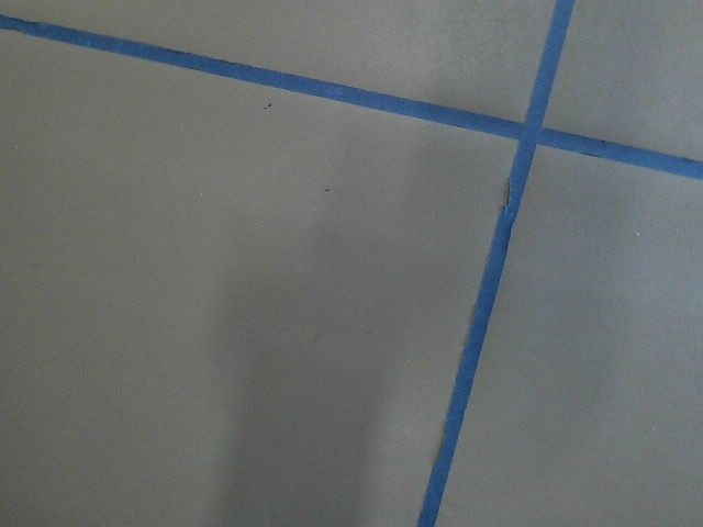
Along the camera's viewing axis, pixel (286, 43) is 0.319 m out.
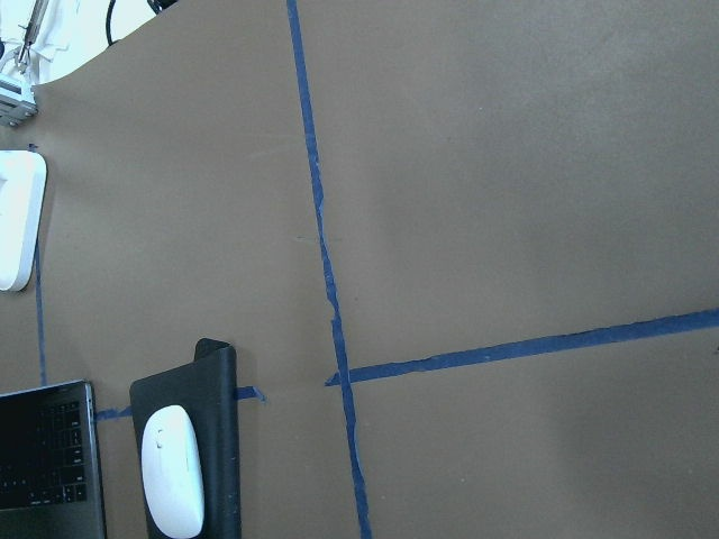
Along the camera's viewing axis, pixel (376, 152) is 0.407 m out.
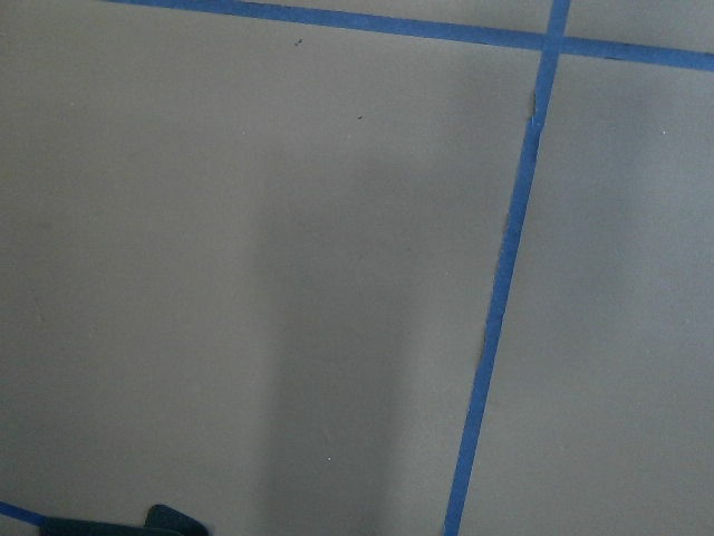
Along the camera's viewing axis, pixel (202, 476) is 0.373 m out.
